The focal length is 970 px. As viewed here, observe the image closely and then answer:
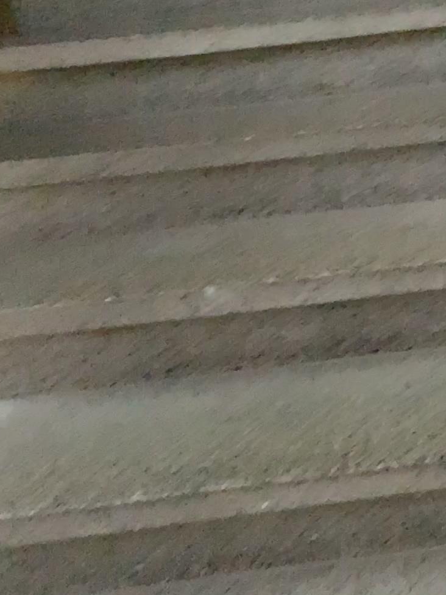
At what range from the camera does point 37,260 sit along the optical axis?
170cm

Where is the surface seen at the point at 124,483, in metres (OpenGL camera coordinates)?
(-0.13, -0.25, -1.30)

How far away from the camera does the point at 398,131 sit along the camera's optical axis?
1.73 m

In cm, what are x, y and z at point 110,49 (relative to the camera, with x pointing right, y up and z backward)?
(-23, 50, -199)

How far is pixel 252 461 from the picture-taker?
4.30 ft

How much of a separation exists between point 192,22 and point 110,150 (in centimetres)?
46

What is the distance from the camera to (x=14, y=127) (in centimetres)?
201

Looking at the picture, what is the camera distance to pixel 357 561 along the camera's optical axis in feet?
4.32

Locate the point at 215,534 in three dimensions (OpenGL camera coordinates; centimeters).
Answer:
(-1, -32, -131)

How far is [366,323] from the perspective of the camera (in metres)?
1.53

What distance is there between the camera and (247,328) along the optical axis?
1.54 m

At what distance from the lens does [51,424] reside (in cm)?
148

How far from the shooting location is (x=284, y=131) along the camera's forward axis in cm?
177

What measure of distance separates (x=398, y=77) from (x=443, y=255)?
0.56m
